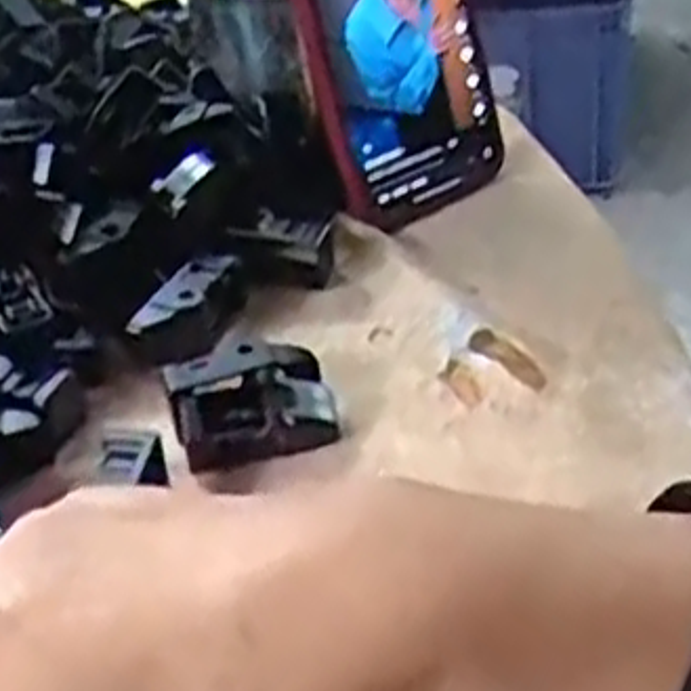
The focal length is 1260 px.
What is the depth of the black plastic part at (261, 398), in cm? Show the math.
Opposite edges: (174, 428), (332, 391)
Real size ≈ 5.1 cm
Size in pixels = √((332 − 174)² + (428 − 391)²) = 162 px
Distance = focal length × real size / size in pixels = 1260 × 5.1 / 162 = 39.7 cm
